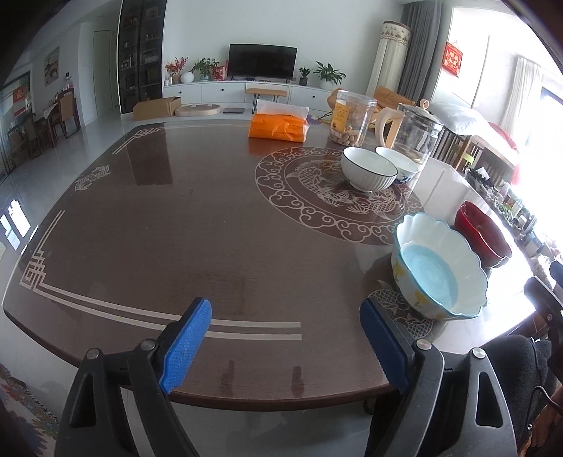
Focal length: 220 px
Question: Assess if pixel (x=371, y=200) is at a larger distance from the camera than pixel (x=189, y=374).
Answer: Yes.

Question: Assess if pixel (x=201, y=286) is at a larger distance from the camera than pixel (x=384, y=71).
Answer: No.

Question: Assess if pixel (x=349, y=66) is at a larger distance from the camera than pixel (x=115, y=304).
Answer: Yes.

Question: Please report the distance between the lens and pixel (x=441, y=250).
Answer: 11 in.

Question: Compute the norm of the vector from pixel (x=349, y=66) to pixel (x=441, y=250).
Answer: 119 in.

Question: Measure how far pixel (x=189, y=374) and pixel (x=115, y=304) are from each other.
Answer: 5 in.

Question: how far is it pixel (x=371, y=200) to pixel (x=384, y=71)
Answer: 111 in.

